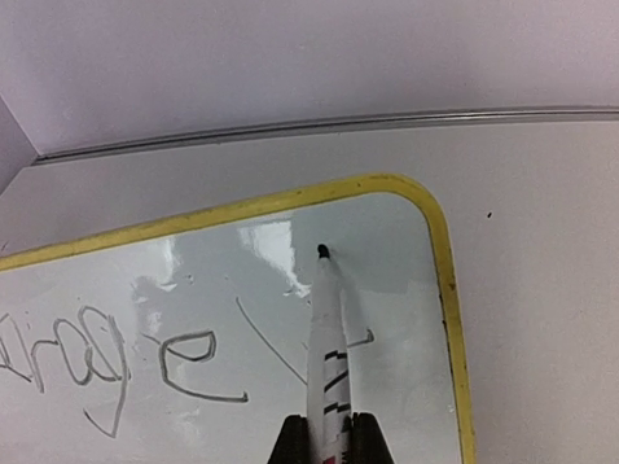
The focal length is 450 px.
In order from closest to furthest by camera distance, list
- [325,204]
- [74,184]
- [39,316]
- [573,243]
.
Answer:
[325,204]
[39,316]
[573,243]
[74,184]

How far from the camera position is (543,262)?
321mm

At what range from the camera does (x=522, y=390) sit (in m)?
0.262

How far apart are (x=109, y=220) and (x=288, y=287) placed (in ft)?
1.507

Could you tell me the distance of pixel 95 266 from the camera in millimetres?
155

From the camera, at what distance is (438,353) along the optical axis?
149 millimetres

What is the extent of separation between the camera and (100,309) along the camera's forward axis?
160 millimetres

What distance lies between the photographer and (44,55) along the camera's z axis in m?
0.611

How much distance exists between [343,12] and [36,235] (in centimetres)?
51.4

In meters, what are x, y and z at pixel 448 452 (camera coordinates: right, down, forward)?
(0.056, 0.092, 0.164)

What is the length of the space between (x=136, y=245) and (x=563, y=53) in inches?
19.54

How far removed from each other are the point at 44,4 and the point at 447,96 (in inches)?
23.72

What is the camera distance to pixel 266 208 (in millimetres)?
139

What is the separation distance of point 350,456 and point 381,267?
72 millimetres

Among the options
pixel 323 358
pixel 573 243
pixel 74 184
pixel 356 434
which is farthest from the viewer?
pixel 74 184

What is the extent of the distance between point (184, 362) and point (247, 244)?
5.7 cm

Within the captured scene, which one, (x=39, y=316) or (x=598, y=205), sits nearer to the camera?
(x=39, y=316)

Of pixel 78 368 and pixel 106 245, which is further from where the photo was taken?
pixel 78 368

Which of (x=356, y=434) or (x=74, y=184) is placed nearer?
(x=356, y=434)

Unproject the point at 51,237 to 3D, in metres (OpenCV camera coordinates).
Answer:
(-0.357, 0.012, 0.549)

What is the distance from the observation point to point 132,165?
61.1 centimetres

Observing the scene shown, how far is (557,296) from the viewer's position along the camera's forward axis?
0.298 metres

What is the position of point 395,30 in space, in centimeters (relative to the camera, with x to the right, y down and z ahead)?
(9.8, -23.1, 47.0)
